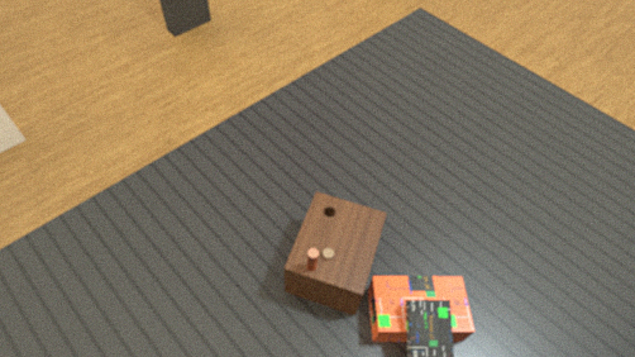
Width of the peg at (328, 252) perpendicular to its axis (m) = 0.013
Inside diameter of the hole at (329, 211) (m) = 0.016
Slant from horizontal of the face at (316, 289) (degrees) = 90
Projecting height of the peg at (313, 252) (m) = 0.035
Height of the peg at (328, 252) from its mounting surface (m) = 0.006
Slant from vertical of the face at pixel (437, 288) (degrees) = 90
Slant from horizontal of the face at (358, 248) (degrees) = 0
